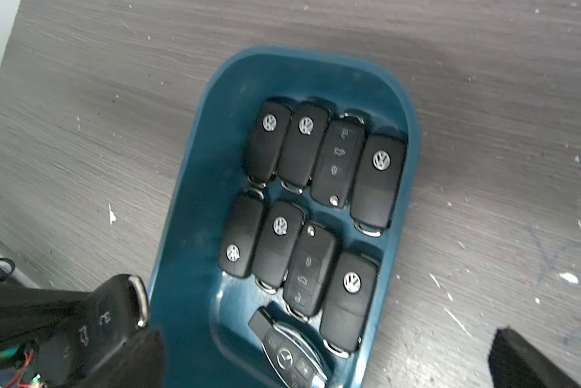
Question: Determine the axial distance between the fingertips and the chrome-trimmed fob seen at 294,365. [centimetres]
Answer: Still 9.7 cm.

Question: How big is the sideways gap from the hand to the chrome-trimmed fob seen at 294,365, and which way? [centimetres]
Answer: I'd say 3.4 cm to the left.

Question: If I want the jaws centered on the chrome-trimmed fob seen at 294,365 vertically in the wrist view, how far up or down do I go? [centimetres]
Answer: Roughly 15.8 cm down.

